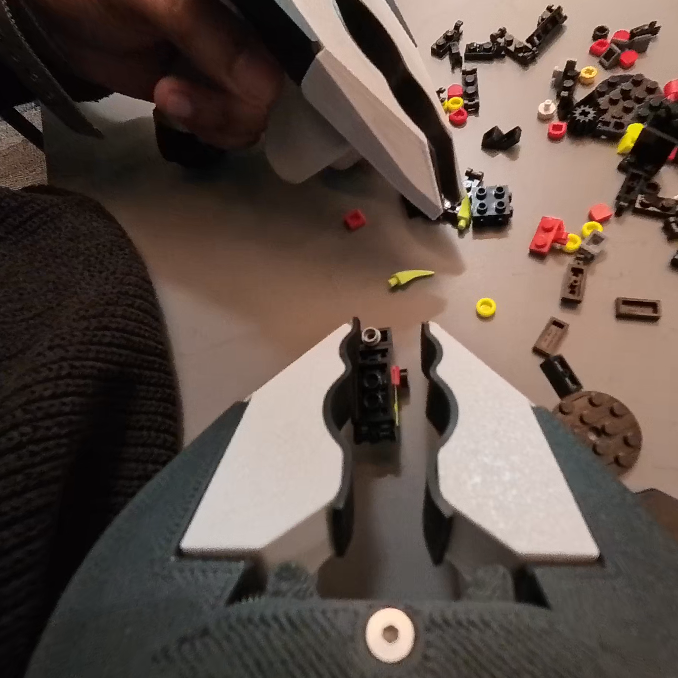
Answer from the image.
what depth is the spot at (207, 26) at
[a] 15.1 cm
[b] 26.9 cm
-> a
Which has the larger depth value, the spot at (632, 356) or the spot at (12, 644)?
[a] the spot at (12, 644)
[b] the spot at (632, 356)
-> b
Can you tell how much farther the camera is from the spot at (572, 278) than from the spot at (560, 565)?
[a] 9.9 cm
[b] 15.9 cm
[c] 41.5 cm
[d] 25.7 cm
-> a
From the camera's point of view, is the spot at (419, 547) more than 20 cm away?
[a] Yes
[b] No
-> b
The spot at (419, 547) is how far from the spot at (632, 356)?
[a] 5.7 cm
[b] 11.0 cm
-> b
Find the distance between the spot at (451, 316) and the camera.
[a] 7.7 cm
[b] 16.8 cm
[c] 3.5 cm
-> b
